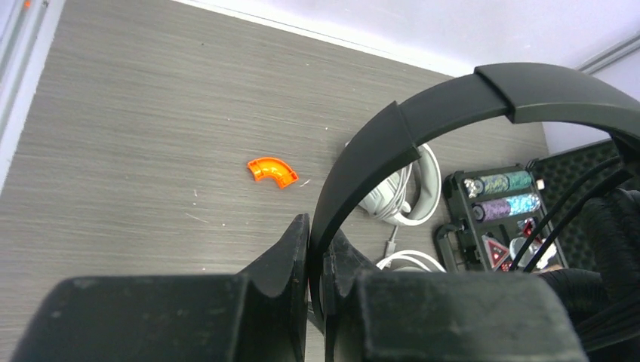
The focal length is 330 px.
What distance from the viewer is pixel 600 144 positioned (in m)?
0.676

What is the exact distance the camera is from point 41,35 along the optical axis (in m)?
0.510

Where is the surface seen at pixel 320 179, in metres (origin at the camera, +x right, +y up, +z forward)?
(0.001, 0.007, 0.603)

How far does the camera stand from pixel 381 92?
71.7cm

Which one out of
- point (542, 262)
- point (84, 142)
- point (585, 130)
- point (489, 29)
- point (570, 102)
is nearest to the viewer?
point (570, 102)

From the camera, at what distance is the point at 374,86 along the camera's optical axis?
0.715 meters

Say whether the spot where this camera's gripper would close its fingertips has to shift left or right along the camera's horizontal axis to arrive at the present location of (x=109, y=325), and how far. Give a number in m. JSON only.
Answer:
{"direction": "left", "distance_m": 0.017}

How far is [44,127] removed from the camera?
1.545ft

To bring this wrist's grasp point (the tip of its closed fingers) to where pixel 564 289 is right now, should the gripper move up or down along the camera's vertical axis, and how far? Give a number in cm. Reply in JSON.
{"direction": "down", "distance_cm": 3.2}

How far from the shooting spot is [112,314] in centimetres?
3.1

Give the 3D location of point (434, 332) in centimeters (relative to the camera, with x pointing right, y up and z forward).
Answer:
(1.1, -1.4, 3.0)

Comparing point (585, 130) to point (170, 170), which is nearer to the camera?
point (170, 170)

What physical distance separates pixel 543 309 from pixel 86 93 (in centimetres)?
63.0

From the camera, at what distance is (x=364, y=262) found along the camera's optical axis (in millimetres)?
92

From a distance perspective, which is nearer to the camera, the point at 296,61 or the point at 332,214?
the point at 332,214

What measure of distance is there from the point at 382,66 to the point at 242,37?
313mm

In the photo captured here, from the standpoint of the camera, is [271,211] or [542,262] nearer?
[271,211]

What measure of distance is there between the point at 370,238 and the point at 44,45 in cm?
62.3

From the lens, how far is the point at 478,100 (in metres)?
0.083

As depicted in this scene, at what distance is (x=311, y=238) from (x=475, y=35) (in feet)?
2.603

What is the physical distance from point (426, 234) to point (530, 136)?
0.461 metres

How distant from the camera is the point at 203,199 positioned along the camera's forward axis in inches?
20.47

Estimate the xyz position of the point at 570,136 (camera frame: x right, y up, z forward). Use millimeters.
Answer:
(651, 122, 838)

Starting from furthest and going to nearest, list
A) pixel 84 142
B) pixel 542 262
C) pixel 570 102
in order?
pixel 542 262 → pixel 84 142 → pixel 570 102

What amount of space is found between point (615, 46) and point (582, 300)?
2.972 ft

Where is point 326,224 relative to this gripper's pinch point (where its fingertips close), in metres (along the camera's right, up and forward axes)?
(0.004, 0.005, -0.049)

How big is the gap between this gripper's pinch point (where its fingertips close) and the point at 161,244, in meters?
0.410
